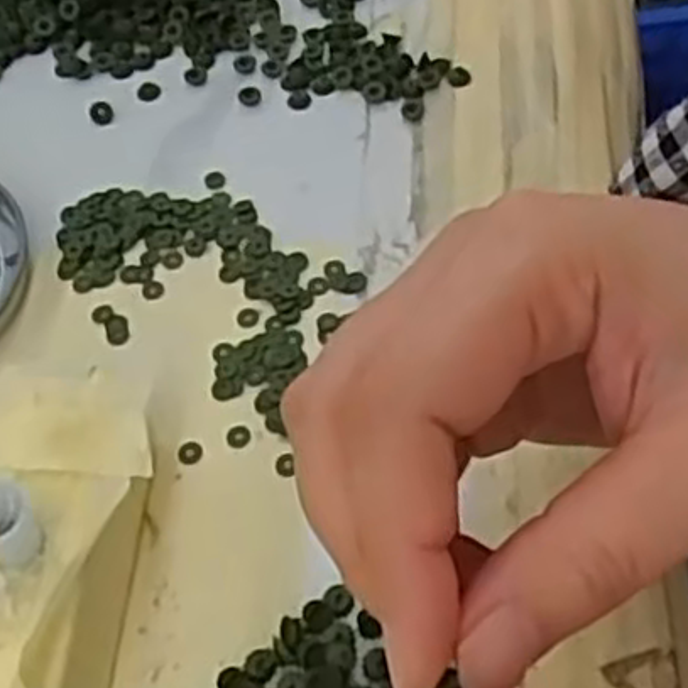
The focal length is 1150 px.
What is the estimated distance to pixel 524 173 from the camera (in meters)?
0.33

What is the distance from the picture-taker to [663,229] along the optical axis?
20.1 centimetres

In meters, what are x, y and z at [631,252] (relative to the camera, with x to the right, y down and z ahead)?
(0.049, -0.016, 0.194)

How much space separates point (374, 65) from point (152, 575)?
170 mm

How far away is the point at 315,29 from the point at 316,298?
0.11 metres

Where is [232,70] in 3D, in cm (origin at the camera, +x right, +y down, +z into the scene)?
(-3.5, -8.7, 36.3)

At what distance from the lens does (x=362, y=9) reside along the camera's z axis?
1.219ft

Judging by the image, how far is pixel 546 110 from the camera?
0.34 m

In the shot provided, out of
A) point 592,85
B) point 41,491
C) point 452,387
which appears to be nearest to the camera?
point 452,387

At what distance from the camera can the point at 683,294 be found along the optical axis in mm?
195

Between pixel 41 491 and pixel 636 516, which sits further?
pixel 41 491

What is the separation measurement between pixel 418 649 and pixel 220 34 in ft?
0.81

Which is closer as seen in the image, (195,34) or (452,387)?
(452,387)

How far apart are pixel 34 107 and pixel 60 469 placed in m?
0.15

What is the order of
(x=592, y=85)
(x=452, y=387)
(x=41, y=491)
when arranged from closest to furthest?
1. (x=452, y=387)
2. (x=41, y=491)
3. (x=592, y=85)

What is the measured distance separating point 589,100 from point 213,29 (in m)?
0.12

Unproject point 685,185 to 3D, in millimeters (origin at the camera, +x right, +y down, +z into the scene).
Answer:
(76, -36, 251)

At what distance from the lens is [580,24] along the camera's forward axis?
1.166 ft

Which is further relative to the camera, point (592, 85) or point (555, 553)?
point (592, 85)

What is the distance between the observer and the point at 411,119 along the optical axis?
1.130 feet

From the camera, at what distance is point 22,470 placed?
25.6 cm

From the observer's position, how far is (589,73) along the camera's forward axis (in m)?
0.35

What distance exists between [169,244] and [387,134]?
7.3 centimetres
